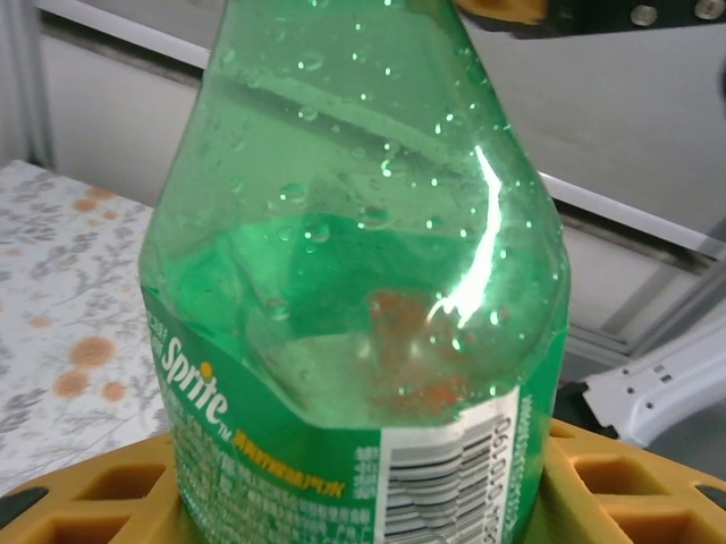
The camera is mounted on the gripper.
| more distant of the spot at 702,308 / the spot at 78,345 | the spot at 702,308 |
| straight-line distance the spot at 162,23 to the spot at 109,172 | 28.7cm |
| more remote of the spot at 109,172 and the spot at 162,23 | the spot at 109,172 |
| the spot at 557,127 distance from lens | 61.9cm |
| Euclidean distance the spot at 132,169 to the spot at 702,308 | 94.7cm |
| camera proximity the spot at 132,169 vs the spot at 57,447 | the spot at 57,447 |
